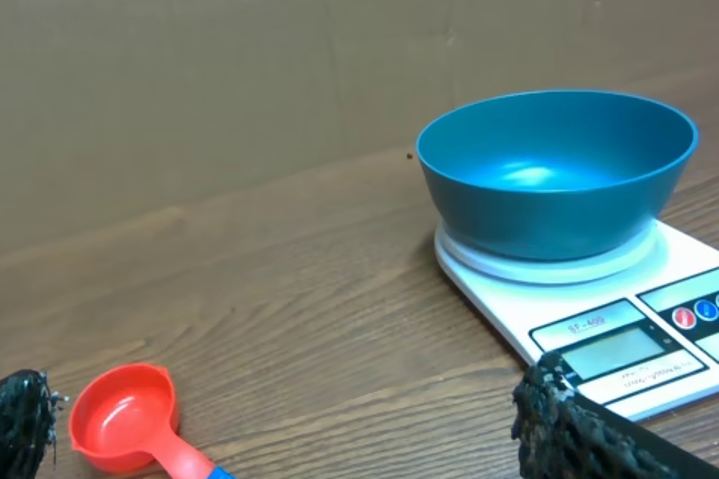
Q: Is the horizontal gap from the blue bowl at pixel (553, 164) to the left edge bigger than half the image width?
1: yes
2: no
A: 1
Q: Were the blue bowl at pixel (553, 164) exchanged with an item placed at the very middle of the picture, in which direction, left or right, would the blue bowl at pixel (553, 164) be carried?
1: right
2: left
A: 2
